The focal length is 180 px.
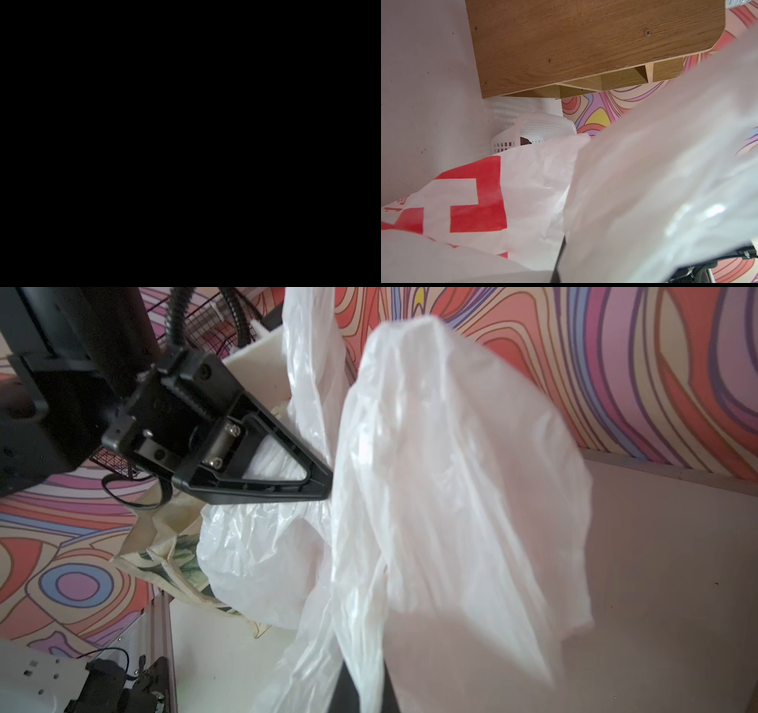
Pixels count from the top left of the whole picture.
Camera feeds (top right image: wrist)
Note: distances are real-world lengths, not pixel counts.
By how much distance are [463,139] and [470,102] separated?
0.07m

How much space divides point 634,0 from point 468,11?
12.35 inches

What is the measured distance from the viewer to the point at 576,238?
83mm

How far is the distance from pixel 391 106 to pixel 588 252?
0.32 metres

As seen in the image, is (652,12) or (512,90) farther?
(512,90)

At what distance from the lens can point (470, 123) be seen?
1.159 feet

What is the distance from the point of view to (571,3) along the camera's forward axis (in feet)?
0.89

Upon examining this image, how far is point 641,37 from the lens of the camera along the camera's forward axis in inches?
9.58

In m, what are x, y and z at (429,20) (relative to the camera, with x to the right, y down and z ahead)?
(-0.225, -0.182, 0.297)

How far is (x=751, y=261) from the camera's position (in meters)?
0.58

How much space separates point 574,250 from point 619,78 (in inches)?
21.77

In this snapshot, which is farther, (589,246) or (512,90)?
(512,90)

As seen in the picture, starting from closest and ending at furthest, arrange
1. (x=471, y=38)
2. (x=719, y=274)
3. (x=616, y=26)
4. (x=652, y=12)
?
(x=652, y=12)
(x=616, y=26)
(x=471, y=38)
(x=719, y=274)

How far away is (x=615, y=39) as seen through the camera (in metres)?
0.26

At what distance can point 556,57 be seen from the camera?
298 mm

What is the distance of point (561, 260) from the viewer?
2.83 inches

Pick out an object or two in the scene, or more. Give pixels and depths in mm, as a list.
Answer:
- wooden shelf [593,28]: 266 mm

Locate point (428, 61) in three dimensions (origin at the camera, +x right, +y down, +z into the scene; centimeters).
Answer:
(-22.4, -11.8, 29.3)
